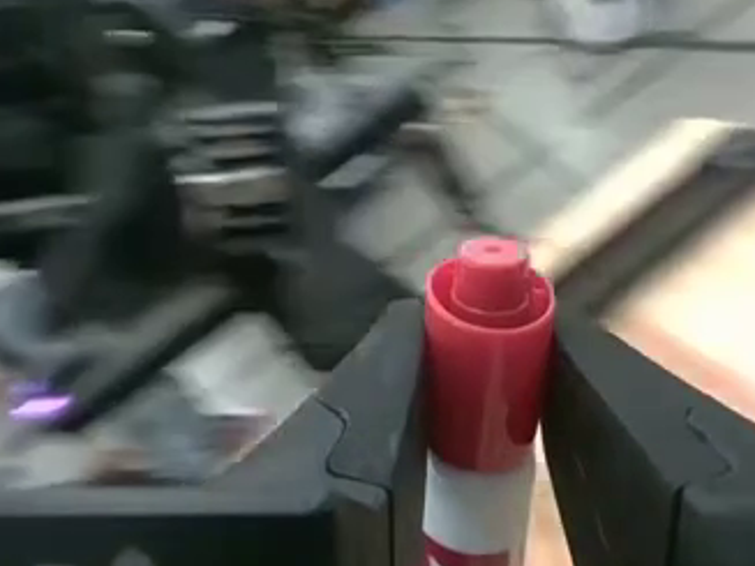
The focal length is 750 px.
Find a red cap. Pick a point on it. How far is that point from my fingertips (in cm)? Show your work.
Where the fingertips would meet: at (479, 324), depth ≈ 10.9 cm
Red cap: at (490, 299), depth ≈ 9.1 cm
Ahead = object depth - fingertip depth = 9.1 - 10.9 = -1.8 cm
Right of the fingertips ≈ 0.0 cm
Down from the fingertips ≈ -0.6 cm
Straight-line distance = √(ahead² + right² + down²) = √((-1.8)² + 0.0² + (-0.6)²) = 1.9 cm
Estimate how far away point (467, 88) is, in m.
4.137
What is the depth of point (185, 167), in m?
0.277
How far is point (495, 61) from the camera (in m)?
4.268
